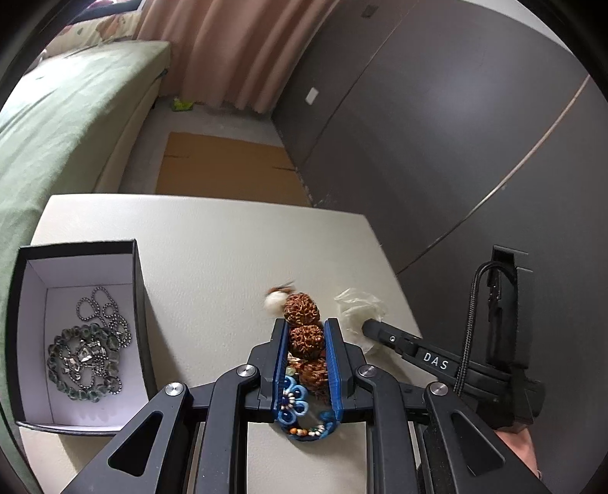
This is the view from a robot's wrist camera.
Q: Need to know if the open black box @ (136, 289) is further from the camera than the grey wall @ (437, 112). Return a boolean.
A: False
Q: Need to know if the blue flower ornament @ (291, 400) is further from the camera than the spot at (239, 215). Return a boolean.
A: False
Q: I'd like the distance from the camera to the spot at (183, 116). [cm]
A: 108.9 centimeters.
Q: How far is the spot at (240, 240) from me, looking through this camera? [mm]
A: 229 millimeters.
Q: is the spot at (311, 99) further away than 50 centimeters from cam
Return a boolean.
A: True
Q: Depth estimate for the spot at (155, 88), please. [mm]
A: 818 millimeters.
